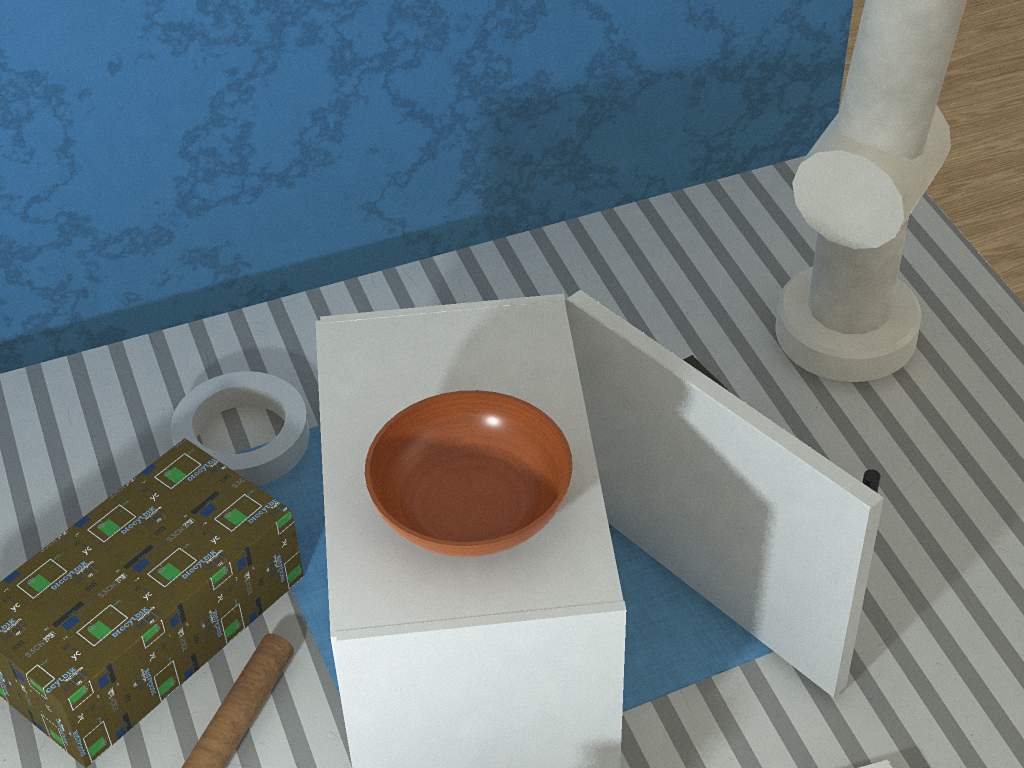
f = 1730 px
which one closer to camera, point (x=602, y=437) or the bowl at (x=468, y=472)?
The closer one is the bowl at (x=468, y=472).
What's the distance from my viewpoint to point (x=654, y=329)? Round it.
It's about 1.5 metres away.
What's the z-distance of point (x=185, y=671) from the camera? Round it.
Point (x=185, y=671) sits about 1.2 metres away.
